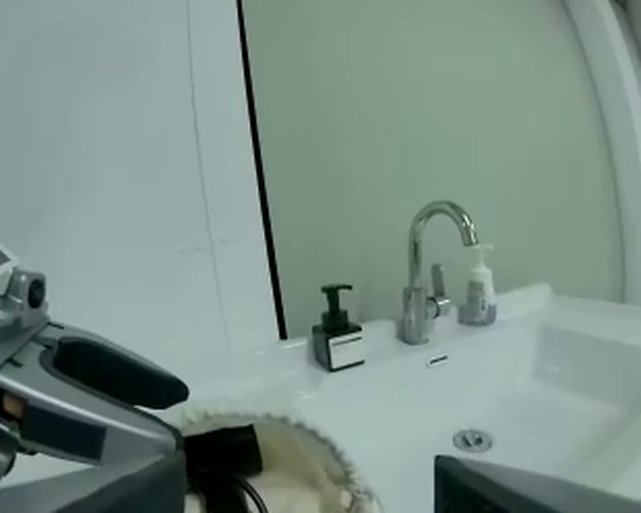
From where the camera sits, does the spot at (331, 21) lie nearer than the spot at (226, 375)? -> no
How far away from the viewer does the spot at (437, 183) sit? -> around 0.856 m
In this photo, does the spot at (435, 313) lie less than 0.4 m from the point the shot was taken from? -> no
How far back from the lens is the spot at (199, 36)? -> around 0.531 m
